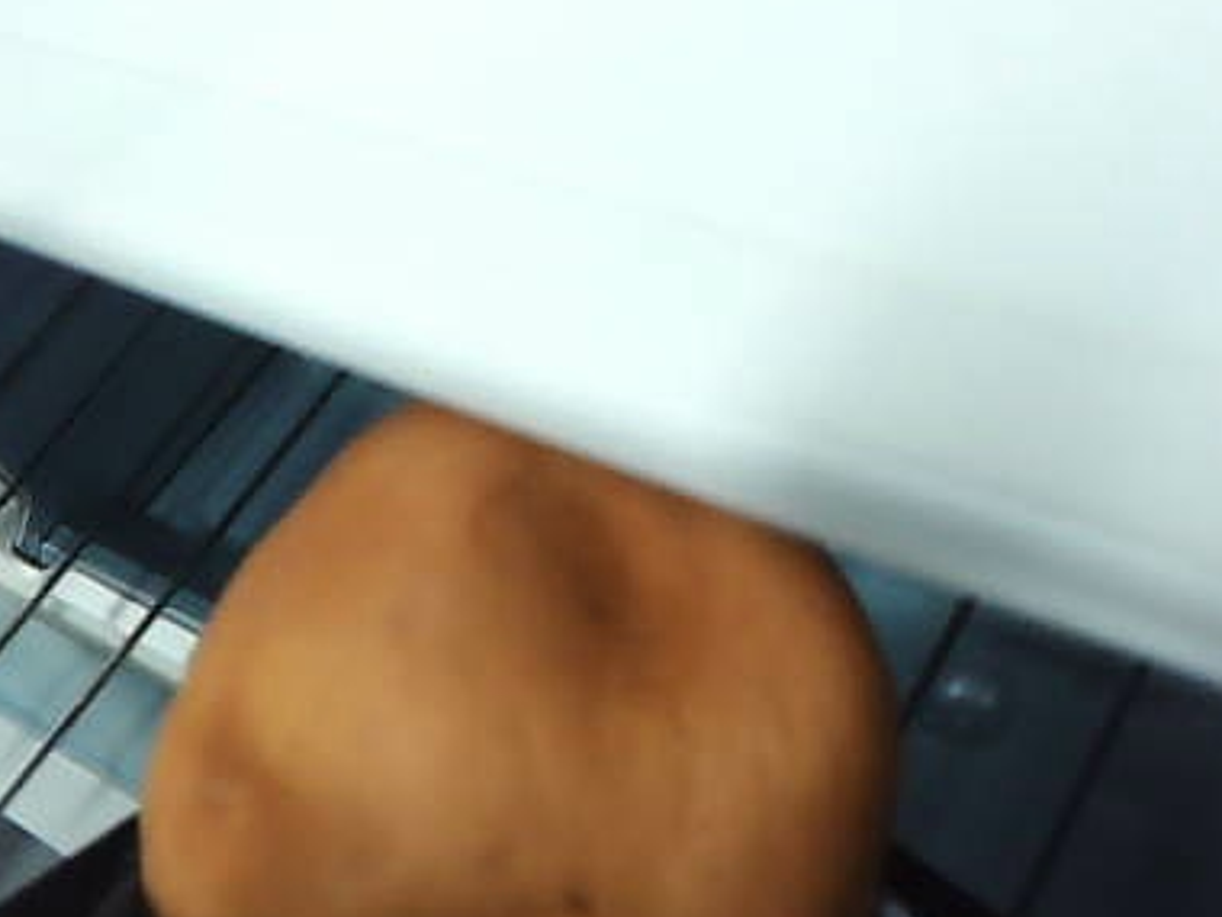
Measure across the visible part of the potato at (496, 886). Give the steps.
Actual size: about 5.4 cm
Edges: (144, 860), (872, 915)
Size in the image = sqrt((872 - 144)^2 + (915 - 860)^2) = 730 px
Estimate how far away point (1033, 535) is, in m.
0.070
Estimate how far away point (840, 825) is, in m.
0.103
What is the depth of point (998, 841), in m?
0.255
